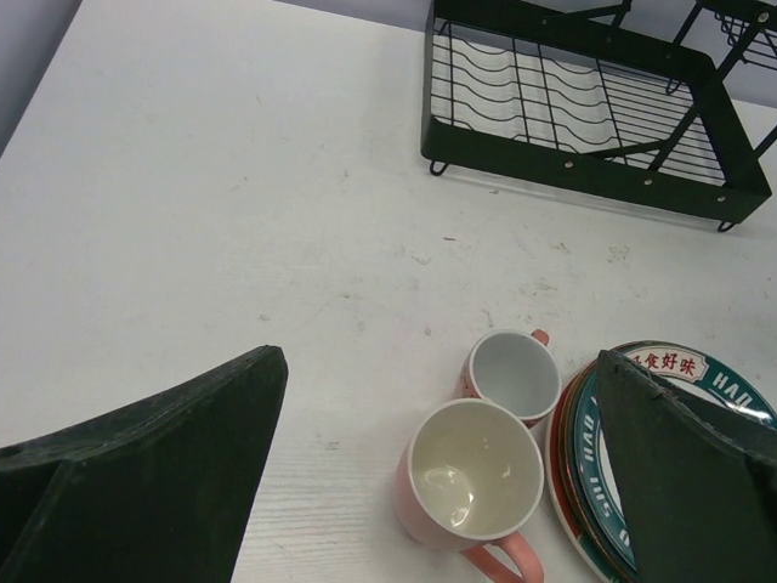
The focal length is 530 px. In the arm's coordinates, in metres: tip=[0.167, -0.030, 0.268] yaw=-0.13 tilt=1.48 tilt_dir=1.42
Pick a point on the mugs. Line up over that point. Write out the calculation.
Mugs: pixel (468, 467)
Where the gripper would land: (350, 526)
Gap right in the picture ~ 0.078 m
Gap up in the picture ~ 0.041 m
Picture right, in the arm's axes = (cos(yaw), sin(yaw)) = (cos(-0.13), sin(-0.13)) = (0.992, -0.130)
Picture up, in the arm's axes = (-sin(yaw), cos(yaw)) = (0.130, 0.992)
Move = gap right * picture right + gap up * picture up = 0.078 * (0.992, -0.130) + 0.041 * (0.130, 0.992) = (0.083, 0.031) m
Goal = tip + move = (0.167, -0.030) + (0.083, 0.031) = (0.250, 0.001) m
Distance to move = sqrt(0.083**2 + 0.031**2) = 0.089 m
Lined up already (within 0.02 m)? 0.089 >= 0.02, so no
